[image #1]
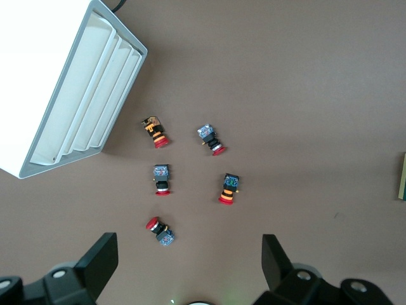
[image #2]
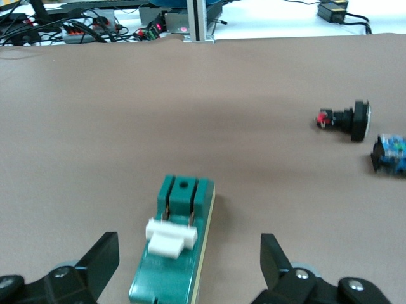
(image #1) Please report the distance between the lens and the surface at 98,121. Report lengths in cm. 55.1
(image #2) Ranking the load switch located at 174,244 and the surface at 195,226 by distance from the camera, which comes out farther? surface at 195,226
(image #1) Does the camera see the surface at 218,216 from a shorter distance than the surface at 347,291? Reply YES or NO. NO.
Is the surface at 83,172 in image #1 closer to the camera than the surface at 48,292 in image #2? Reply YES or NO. NO.
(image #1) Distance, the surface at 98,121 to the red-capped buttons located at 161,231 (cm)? 31.8
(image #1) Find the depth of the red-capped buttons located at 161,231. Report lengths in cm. 64.8
